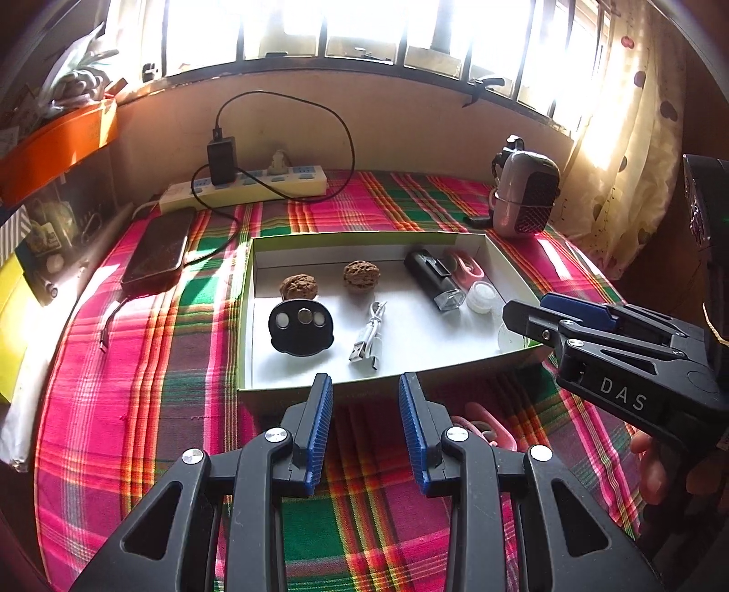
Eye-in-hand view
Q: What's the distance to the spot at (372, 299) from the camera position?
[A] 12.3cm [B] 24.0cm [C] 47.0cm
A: [B]
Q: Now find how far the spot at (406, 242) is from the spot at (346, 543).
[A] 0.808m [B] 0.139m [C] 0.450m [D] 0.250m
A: [D]
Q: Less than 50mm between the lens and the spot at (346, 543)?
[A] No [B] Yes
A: [A]
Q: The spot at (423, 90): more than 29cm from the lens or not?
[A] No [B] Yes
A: [B]
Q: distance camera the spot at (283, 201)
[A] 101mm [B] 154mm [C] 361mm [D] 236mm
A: [C]
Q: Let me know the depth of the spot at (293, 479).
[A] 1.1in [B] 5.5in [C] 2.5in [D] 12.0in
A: [C]
